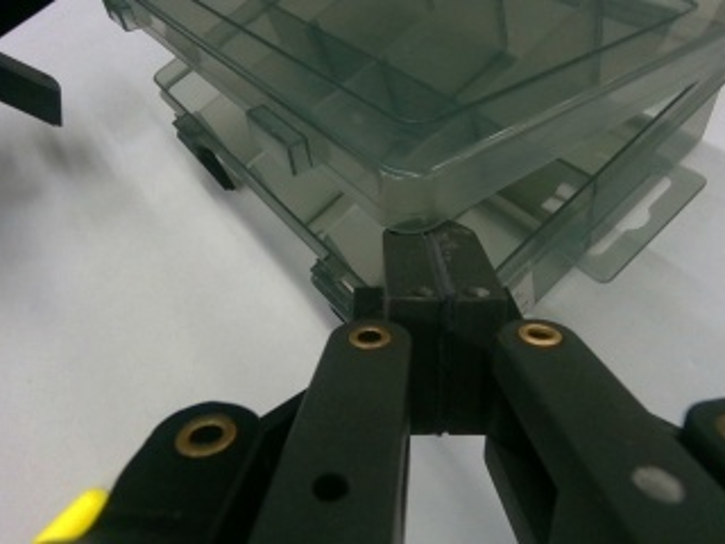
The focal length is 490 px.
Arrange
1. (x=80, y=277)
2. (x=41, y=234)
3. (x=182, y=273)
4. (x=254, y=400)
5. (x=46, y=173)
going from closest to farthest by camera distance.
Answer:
(x=254, y=400), (x=182, y=273), (x=80, y=277), (x=41, y=234), (x=46, y=173)

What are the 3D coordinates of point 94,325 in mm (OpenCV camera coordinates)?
(-119, 24, 225)

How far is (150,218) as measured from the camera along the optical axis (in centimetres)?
24.9

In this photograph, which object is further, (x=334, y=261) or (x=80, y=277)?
(x=80, y=277)

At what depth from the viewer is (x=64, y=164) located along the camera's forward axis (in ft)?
0.997

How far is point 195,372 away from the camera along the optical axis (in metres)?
0.193

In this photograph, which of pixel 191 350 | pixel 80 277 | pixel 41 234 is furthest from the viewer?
pixel 41 234

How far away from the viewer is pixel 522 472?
72mm

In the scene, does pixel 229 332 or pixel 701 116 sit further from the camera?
pixel 229 332

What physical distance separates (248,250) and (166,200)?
0.067 meters

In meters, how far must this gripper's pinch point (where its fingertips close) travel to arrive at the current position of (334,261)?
0.037

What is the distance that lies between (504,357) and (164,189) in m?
0.229

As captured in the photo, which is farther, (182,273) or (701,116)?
(182,273)

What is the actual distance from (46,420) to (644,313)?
0.229m

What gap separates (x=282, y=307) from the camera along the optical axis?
7.66 inches

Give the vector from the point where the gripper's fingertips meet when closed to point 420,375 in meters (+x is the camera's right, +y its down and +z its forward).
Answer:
(-0.005, 0.011, -0.028)

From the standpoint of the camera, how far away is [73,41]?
1.292ft

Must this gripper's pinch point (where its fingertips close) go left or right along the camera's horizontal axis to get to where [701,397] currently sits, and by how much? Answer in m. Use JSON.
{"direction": "right", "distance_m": 0.079}

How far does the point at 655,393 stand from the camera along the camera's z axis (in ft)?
0.443

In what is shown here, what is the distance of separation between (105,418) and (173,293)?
0.055 meters

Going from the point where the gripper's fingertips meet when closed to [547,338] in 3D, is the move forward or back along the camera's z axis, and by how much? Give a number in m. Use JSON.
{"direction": "back", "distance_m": 0.038}

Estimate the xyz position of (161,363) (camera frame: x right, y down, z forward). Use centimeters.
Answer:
(-8.0, 3.7, 20.1)

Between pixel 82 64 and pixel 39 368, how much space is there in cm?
24.8

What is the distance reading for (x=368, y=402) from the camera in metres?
0.062

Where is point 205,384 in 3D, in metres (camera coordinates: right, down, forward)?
(-0.059, 0.042, 0.189)

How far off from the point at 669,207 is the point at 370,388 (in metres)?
0.105

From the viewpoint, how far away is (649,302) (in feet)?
0.486
